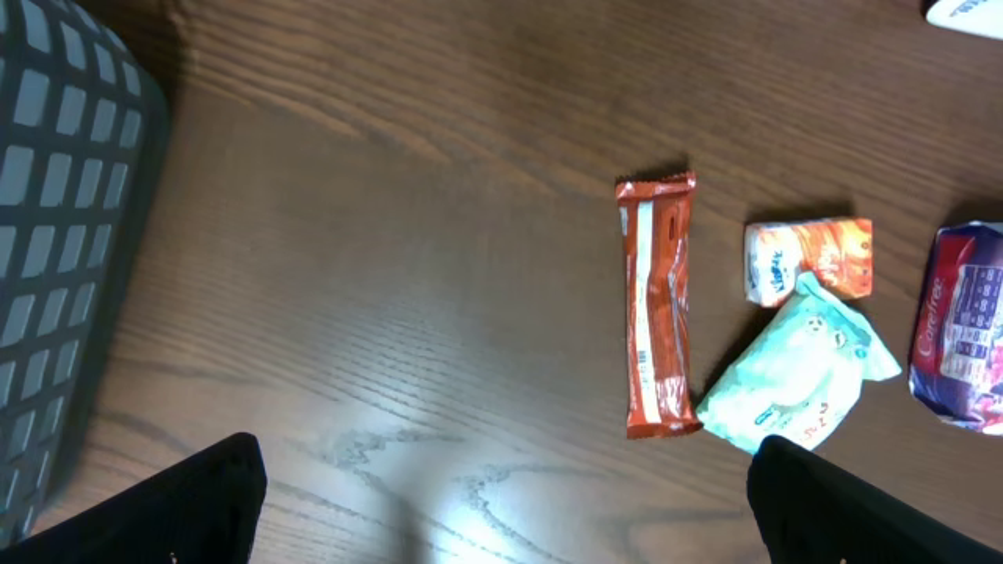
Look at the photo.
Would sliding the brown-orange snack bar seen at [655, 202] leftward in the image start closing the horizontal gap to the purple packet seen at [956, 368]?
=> no
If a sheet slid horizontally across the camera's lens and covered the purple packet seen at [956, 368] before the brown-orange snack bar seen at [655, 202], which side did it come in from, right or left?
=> right
